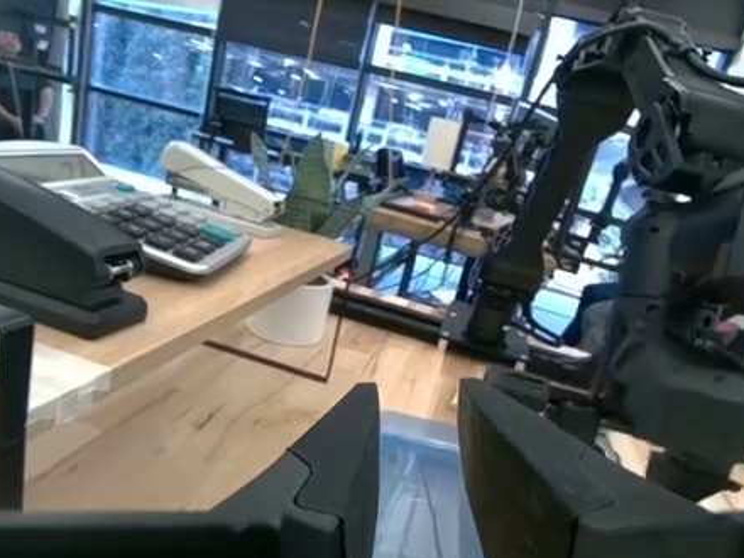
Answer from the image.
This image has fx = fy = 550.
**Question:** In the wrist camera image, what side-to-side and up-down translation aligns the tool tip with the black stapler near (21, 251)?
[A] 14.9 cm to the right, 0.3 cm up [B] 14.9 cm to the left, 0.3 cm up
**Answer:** B

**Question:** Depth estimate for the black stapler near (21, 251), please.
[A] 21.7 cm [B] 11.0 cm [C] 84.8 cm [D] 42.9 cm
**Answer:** A

